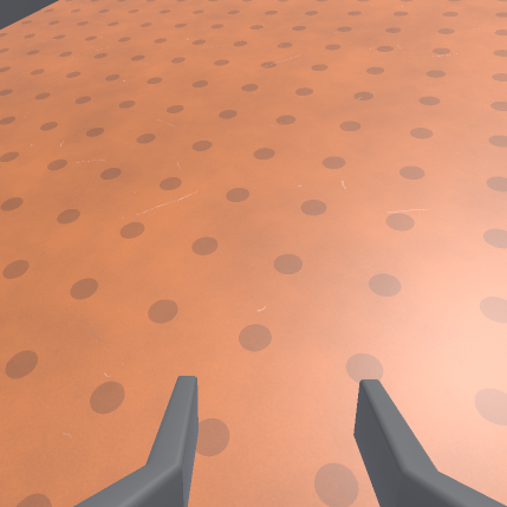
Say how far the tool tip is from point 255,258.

94 mm

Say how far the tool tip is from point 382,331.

69 mm

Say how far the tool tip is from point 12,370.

111 mm

